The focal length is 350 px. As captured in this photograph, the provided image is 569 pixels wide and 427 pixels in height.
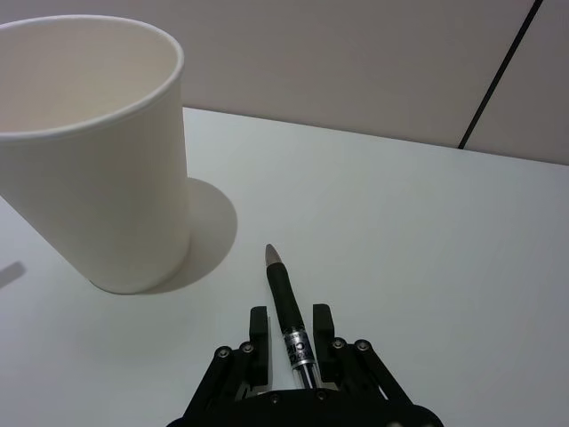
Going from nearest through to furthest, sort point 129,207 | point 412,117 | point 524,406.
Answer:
1. point 129,207
2. point 524,406
3. point 412,117

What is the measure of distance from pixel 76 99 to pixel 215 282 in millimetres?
122

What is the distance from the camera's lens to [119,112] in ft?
0.384

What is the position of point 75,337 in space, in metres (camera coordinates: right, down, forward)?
(-0.109, 0.065, 0.183)

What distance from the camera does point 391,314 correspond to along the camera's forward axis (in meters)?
0.201

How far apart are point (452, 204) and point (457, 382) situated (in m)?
0.131

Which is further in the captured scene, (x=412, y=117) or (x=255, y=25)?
(x=412, y=117)

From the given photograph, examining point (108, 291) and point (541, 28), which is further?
point (541, 28)

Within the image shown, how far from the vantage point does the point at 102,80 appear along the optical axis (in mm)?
174

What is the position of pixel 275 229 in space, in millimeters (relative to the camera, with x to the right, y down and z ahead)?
(-4, 11, 237)

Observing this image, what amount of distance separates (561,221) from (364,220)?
148 mm

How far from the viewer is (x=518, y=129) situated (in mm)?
281

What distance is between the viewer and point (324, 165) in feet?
0.923

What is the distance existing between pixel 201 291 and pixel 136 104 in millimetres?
117

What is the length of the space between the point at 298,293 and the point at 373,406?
104 millimetres

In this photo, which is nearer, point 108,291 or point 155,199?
point 155,199

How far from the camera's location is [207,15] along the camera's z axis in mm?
261

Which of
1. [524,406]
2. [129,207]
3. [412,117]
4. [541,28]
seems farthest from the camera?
[412,117]

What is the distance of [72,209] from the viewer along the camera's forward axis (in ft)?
0.447

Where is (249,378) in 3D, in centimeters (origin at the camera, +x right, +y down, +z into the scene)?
(-1.3, 6.8, 14.4)

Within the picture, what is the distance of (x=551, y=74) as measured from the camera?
24.6 centimetres

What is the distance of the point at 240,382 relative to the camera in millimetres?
135

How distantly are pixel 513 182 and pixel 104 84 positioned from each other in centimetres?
29.7
